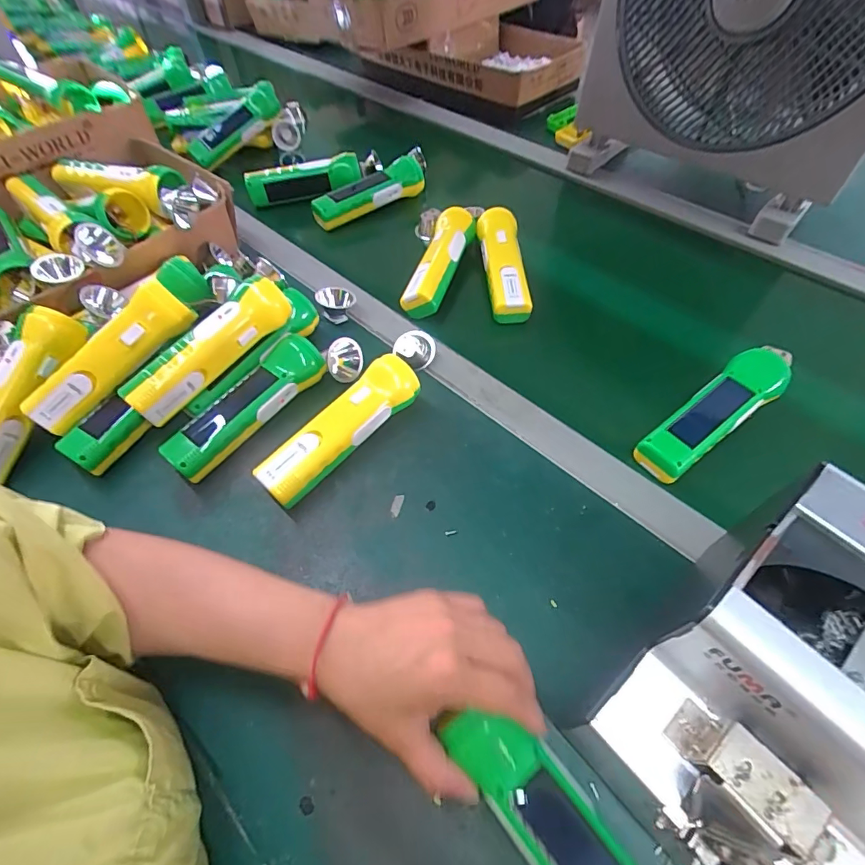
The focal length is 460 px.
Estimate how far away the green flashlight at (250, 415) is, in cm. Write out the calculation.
Opposite edges: (175, 470), (315, 346)
Real size ≈ 17.6 cm
Size in the image = √((315 − 175)² + (470 − 346)²) = 187 px
Distance from the camera = focal length × real size ÷ size in the image = 460 × 17.6 ÷ 187 = 43.3 cm
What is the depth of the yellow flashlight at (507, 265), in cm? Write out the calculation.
Opposite edges: (492, 207), (515, 323)
Real size ≈ 14.2 cm
Size in the image = √((515 − 492)² + (323 − 207)²) = 118 px
Distance from the camera = focal length × real size ÷ size in the image = 460 × 14.2 ÷ 118 = 55.4 cm
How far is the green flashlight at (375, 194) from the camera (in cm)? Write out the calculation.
Opposite edges: (315, 222), (425, 166)
Real size ≈ 17.7 cm
Size in the image = √((425 − 315)² + (222 − 166)²) = 123 px
Distance from the camera = focal length × real size ÷ size in the image = 460 × 17.7 ÷ 123 = 66.2 cm
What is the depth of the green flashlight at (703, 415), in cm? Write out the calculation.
Opposite edges: (644, 469), (787, 352)
Real size ≈ 17.0 cm
Size in the image = √((787 − 644)² + (469 − 352)²) = 185 px
Distance from the camera = focal length × real size ÷ size in the image = 460 × 17.0 ÷ 185 = 42.3 cm
